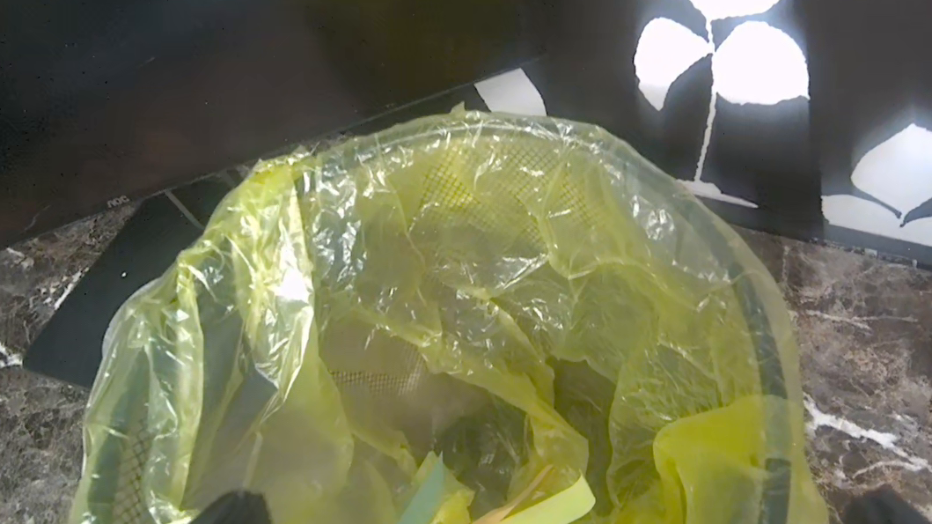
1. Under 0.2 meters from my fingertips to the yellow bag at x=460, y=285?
no
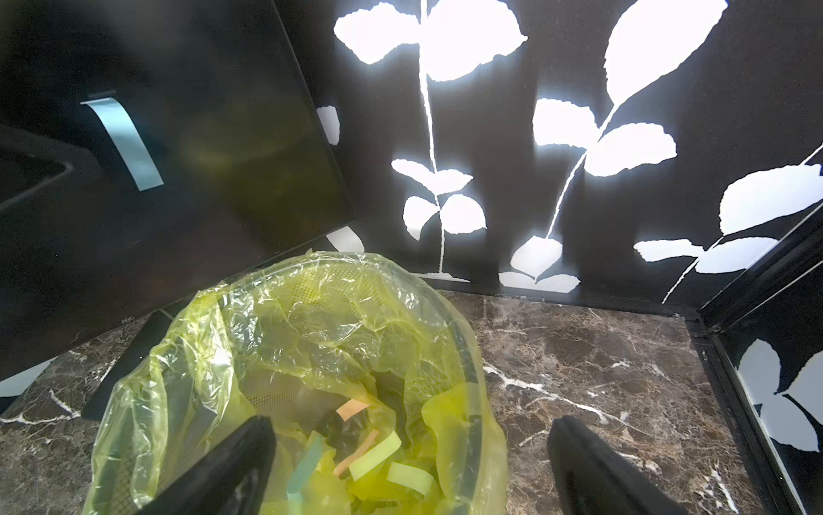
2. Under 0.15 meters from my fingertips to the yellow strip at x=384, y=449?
no
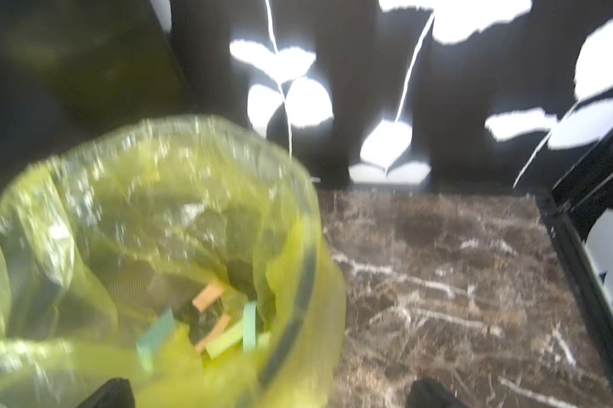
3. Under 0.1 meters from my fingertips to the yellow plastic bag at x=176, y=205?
no
